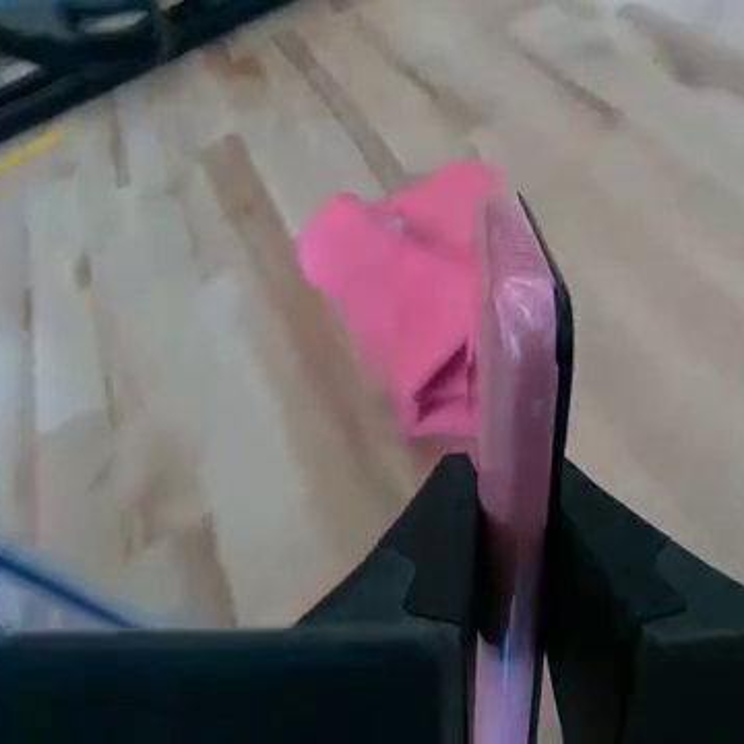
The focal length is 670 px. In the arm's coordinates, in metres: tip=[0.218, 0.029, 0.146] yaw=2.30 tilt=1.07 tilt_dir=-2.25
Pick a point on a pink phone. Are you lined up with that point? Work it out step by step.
Pink phone: at (515, 373)
Where the gripper would land if it went straight down: (604, 709)
Offset right in the image ≈ 0.010 m (measured in the arm's xy plane; from this camera angle, the point appears left of the landing spot)
Offset up in the image ≈ -0.010 m (measured in the arm's xy plane; from this camera angle, the point appears above the landing spot)
Image right, in the arm's axes = (cos(yaw), sin(yaw)) = (cos(2.30), sin(2.30)) = (-0.666, 0.746)
Image up, in the arm's axes = (-sin(yaw), cos(yaw)) = (-0.746, -0.666)
Move = offset right × image right + offset up × image up = 0.010 × (-0.666, 0.746) + (-0.010) × (-0.746, -0.666) = (0.001, 0.014) m
Goal = tip + move = (0.218, 0.029) + (0.001, 0.014) = (0.219, 0.043) m
Length of the move = √(0.001² + 0.014²) = 0.014 m
Lined up (within 0.02 m)? 0.014 < 0.02, so yes
